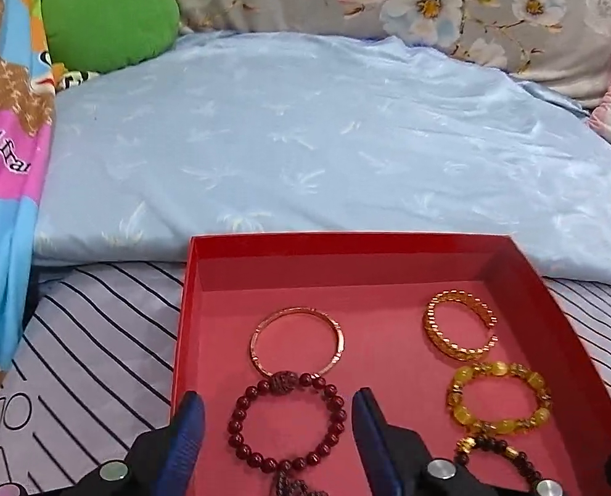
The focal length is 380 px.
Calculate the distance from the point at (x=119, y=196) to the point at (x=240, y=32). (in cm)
Looks like 77.1 centimetres.
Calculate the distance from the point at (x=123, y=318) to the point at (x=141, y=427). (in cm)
Looks like 8.3 centimetres.
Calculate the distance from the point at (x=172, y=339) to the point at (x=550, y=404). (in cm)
Looks like 25.7 centimetres.
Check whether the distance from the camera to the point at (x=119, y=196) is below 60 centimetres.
Yes.
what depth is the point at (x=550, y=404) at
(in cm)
Depth: 20.0 centimetres.
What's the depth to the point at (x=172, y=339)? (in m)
Looks like 0.227 metres.
